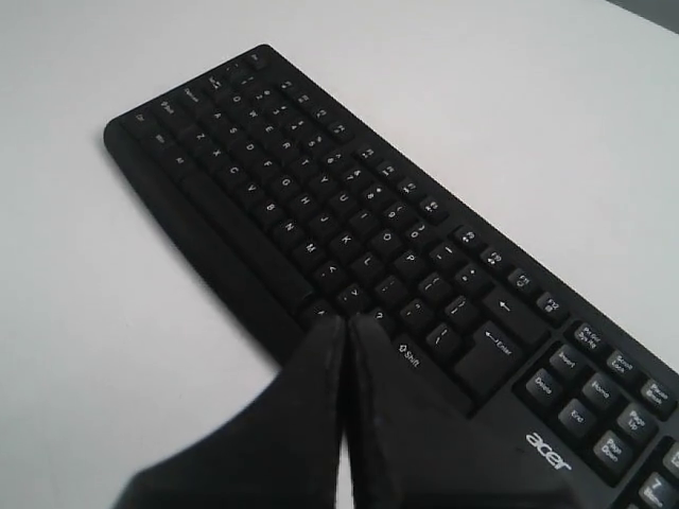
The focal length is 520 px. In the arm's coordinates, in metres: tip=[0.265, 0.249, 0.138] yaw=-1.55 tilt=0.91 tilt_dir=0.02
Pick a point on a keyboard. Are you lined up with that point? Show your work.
Keyboard: pixel (305, 220)
Going straight down, the gripper lands at: (331, 475)
Error right in the picture: about -0.018 m
Error up in the picture: about 0.135 m
Picture right, in the arm's axes = (cos(yaw), sin(yaw)) = (cos(-1.55), sin(-1.55)) = (0.021, -1.000)
Picture up, in the arm's axes = (-sin(yaw), cos(yaw)) = (1.000, 0.021)
Move = error right * picture right + error up * picture up = -0.018 * (0.021, -1.000) + 0.135 * (1.000, 0.021) = (0.135, 0.021) m
Goal = tip + move = (0.265, 0.249) + (0.135, 0.021) = (0.400, 0.270) m
Length of the move = sqrt(0.135^2 + 0.021^2) = 0.137 m
Lined up (within 0.02 m)? 0.137 >= 0.02, so no
